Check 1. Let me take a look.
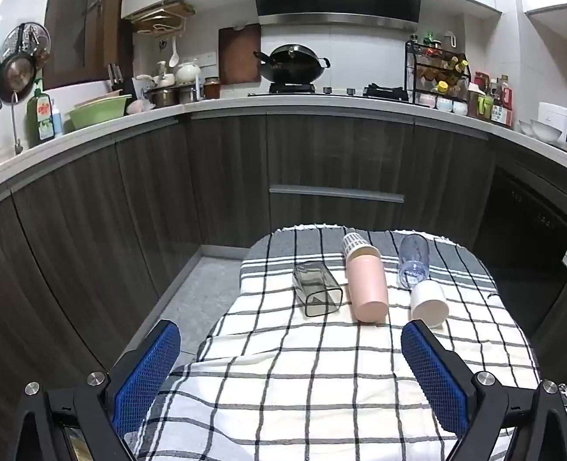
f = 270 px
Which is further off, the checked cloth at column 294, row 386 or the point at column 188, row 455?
the checked cloth at column 294, row 386
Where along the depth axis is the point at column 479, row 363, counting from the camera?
30.9 cm
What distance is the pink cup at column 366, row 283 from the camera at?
42.7 cm
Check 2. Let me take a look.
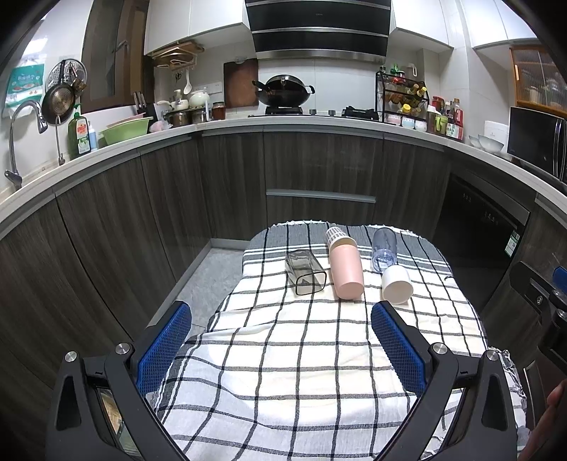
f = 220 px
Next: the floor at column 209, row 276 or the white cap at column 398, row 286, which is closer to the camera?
the white cap
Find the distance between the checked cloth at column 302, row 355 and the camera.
32.7 cm
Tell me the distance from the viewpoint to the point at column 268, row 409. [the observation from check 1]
29.0 cm
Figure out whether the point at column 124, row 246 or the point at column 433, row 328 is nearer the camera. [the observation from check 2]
the point at column 433, row 328
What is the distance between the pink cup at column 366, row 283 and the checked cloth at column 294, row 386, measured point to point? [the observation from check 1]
20.5 cm
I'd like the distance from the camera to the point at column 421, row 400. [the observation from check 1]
27.6 cm
